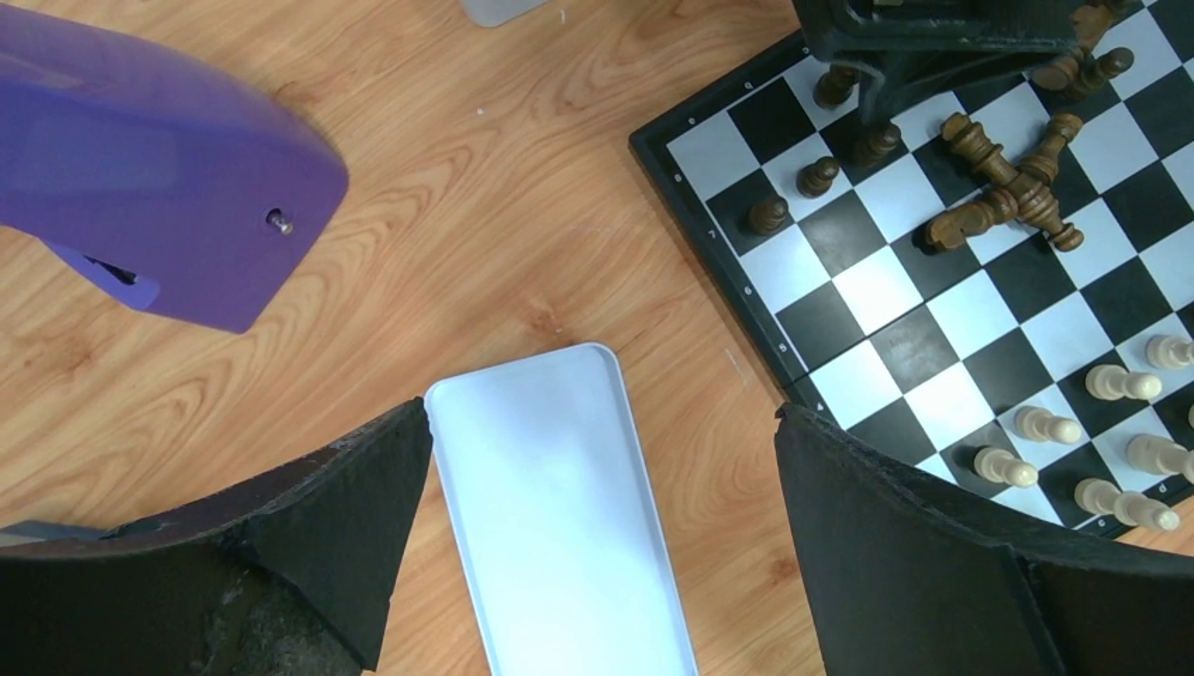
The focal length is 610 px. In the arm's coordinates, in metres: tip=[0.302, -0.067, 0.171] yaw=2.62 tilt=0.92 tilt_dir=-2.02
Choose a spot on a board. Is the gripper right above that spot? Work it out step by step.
Board: at (918, 341)
Going straight down, the gripper lands at: (628, 388)
Gap right in the image: about 0.137 m
Gap up in the image: about 0.025 m
Image right, in the arm's axes = (cos(yaw), sin(yaw)) = (cos(2.62), sin(2.62)) = (-0.867, 0.498)
Image up, in the arm's axes = (-sin(yaw), cos(yaw)) = (-0.498, -0.867)
Move = gap right * image right + gap up * image up = 0.137 * (-0.867, 0.498) + 0.025 * (-0.498, -0.867) = (-0.131, 0.047) m
New position = tip + move = (0.302, -0.067) + (-0.131, 0.047) = (0.171, -0.020) m
Length of the move = sqrt((-0.131)^2 + 0.047^2) = 0.139 m
Lined up (within 0.02 m)? 0.139 >= 0.02, so no
